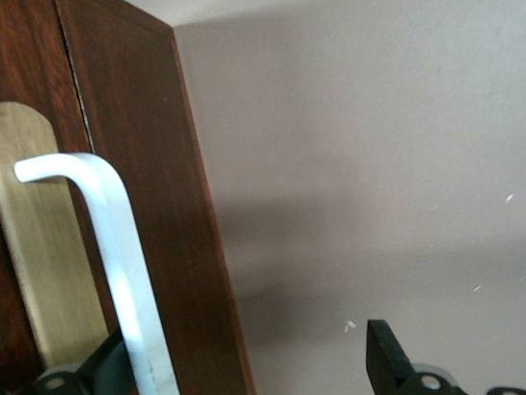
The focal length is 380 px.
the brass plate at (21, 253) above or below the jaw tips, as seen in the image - above
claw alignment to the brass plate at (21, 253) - 3.1 inches left / 1.8 inches up
